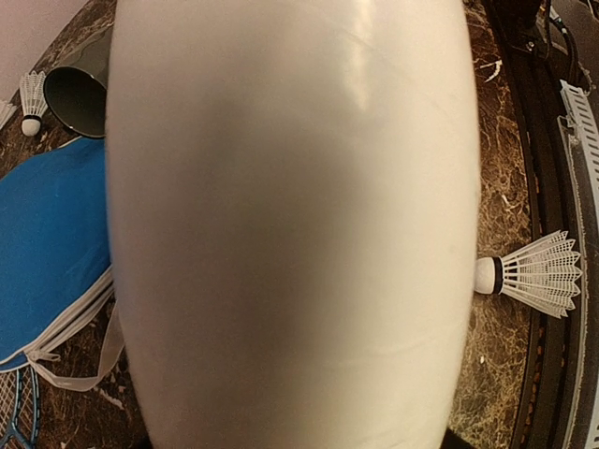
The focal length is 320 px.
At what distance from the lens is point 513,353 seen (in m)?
0.188

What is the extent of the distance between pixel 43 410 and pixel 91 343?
96 mm

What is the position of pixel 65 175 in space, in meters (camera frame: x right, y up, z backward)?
(-0.200, 0.045, -0.234)

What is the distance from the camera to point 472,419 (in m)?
0.176

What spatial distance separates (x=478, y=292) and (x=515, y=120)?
18.8 cm

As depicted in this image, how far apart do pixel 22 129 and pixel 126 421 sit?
360 mm

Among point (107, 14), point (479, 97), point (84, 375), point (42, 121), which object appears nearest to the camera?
point (84, 375)

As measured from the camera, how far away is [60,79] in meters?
0.224

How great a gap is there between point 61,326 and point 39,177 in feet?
0.489

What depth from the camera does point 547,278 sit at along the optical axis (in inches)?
6.50

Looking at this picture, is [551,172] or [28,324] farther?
[551,172]

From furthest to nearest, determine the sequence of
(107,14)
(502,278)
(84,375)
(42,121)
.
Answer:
(107,14) > (42,121) > (84,375) > (502,278)

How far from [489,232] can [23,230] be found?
15.64 inches

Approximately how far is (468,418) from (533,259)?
0.121 metres

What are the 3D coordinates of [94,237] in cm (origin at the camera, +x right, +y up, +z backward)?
(-15.3, -0.9, -21.9)

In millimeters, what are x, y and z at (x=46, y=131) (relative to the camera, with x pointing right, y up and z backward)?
(-308, 119, -310)

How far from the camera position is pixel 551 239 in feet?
0.580

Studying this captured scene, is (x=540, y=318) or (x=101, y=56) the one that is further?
(x=101, y=56)

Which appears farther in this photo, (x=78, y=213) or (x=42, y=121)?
(x=42, y=121)

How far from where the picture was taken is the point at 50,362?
215 millimetres

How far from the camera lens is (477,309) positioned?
0.203 meters

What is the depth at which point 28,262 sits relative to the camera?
208 mm

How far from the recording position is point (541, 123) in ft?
0.824
